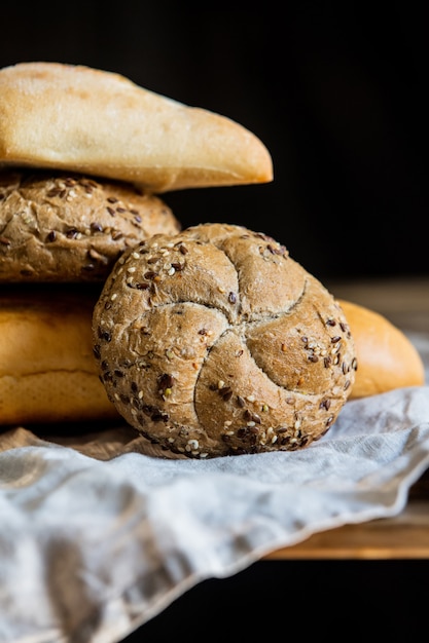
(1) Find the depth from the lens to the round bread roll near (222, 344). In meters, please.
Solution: Its depth is about 0.428 meters.
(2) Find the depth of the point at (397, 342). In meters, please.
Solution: Its depth is about 0.532 meters.
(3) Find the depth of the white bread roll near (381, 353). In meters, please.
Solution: Its depth is about 0.521 meters.
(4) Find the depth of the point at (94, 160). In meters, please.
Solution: Its depth is about 0.478 meters.
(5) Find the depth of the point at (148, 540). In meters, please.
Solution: Its depth is about 0.363 meters.
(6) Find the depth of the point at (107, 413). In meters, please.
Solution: Its depth is about 0.494 meters.
